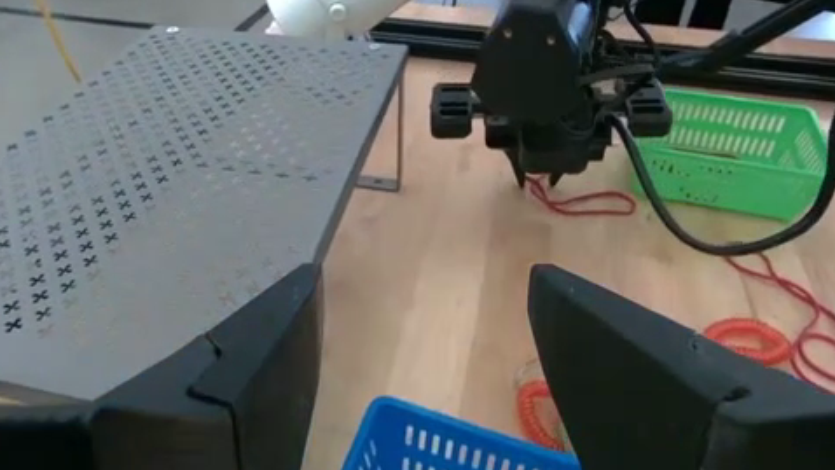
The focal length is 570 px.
1. How far should the end effector advance along its axis to be level with the blue basket at column 420, row 451? Roughly is fine. Reply in plain English.
13 cm ahead.
2. How far must the end effector move forward until its tips are level with the green basket at column 734, row 163? Roughly is fine. Reply in plain English.
Still 33 cm.
3. Relative to my fingertips, how far to the side is the green basket at column 734, row 163? Roughly is fine. Reply in plain English.
Just about 27 cm to the right.
